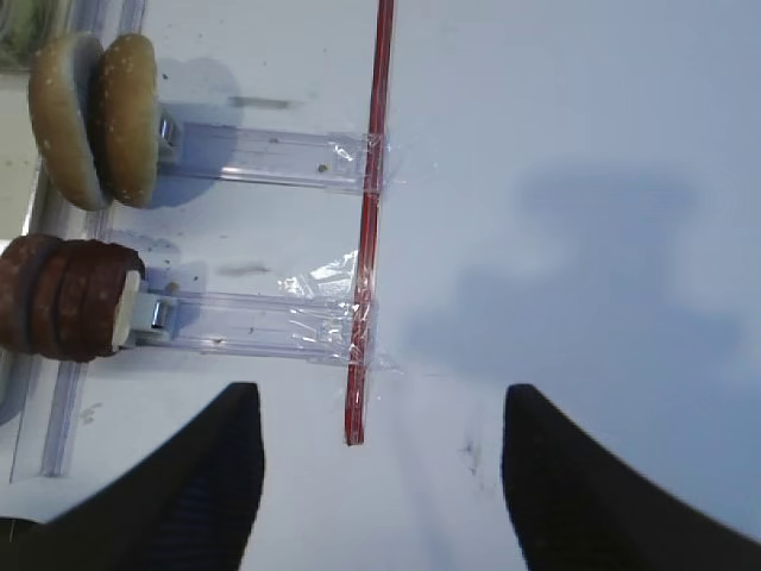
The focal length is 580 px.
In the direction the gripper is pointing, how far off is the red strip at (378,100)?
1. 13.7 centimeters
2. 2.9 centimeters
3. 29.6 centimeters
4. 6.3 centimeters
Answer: 3.
